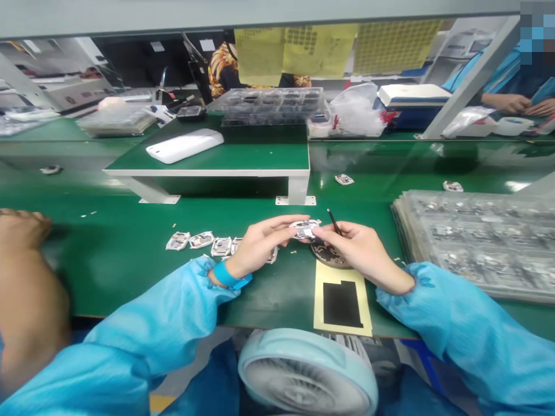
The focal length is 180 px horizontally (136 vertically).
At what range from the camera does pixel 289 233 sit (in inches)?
9.97

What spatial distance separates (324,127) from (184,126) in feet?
1.57

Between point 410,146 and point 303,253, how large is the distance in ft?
2.46

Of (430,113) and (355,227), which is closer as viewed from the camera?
(355,227)

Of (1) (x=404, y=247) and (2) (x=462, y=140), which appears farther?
(2) (x=462, y=140)

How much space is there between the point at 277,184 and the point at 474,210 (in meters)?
0.42

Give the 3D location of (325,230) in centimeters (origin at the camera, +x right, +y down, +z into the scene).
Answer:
(7.3, 4.5, 27.0)

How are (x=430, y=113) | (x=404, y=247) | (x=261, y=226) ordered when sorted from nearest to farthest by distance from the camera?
(x=261, y=226)
(x=404, y=247)
(x=430, y=113)

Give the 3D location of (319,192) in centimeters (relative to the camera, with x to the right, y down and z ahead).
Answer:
(22.2, -10.7, 94.0)

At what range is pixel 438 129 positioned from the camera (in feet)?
2.04

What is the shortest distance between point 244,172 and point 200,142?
14.1 centimetres

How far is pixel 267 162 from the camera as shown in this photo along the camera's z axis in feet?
1.17

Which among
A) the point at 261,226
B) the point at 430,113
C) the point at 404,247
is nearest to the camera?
the point at 261,226

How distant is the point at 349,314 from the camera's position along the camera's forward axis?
273mm

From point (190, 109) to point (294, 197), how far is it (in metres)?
0.49

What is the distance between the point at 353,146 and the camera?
0.71m

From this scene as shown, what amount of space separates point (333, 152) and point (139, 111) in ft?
2.91

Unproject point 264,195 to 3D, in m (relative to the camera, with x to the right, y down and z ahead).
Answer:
(-0.037, -0.047, 0.506)

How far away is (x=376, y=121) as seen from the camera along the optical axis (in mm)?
637

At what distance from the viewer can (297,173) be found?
339mm

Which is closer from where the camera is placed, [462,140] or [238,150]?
[238,150]

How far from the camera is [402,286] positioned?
0.736ft

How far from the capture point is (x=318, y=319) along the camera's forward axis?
0.27 meters
